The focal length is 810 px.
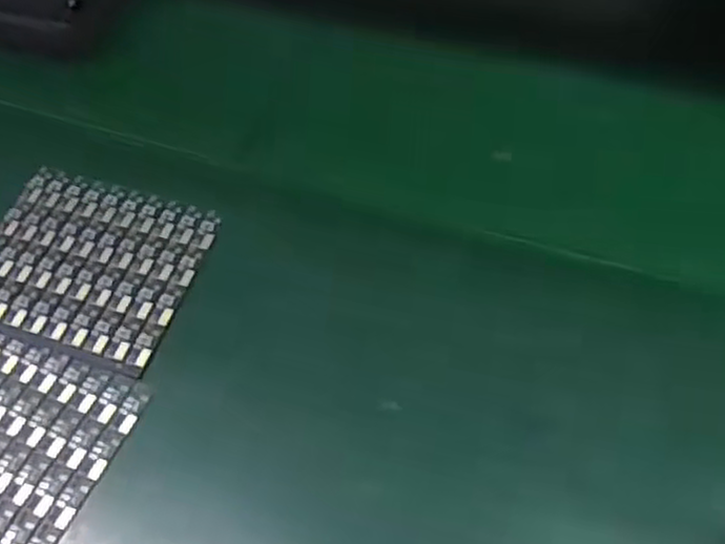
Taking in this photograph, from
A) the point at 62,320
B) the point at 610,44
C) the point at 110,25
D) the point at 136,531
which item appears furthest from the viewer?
the point at 610,44

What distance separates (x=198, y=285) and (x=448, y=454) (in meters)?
0.128

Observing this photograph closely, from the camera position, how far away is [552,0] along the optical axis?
2.586 ft

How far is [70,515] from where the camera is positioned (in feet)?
1.003

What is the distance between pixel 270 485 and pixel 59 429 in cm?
9.0

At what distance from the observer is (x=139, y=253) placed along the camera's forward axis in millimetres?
362

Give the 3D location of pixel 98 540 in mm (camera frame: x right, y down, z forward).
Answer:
(-97, 98, 300)

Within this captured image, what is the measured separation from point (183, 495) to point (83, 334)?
8.6cm

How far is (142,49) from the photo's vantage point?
449mm

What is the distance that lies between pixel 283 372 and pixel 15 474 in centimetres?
11.0

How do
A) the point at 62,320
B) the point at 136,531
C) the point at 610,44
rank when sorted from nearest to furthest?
1. the point at 136,531
2. the point at 62,320
3. the point at 610,44

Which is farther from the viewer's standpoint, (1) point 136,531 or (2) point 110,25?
(2) point 110,25

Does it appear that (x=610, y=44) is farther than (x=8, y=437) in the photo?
Yes

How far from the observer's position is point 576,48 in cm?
80.3

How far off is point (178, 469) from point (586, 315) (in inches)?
6.84

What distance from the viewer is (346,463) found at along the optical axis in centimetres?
30.7

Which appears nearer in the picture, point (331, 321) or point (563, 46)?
point (331, 321)

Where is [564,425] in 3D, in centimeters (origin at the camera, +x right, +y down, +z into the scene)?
(7.9, 6.0, 31.8)

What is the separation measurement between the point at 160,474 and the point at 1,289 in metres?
0.120

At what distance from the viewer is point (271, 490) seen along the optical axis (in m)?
0.302

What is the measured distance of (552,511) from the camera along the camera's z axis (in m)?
0.307

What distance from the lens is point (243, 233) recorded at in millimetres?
363

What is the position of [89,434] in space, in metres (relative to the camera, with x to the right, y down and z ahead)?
(-0.108, 0.064, 0.321)
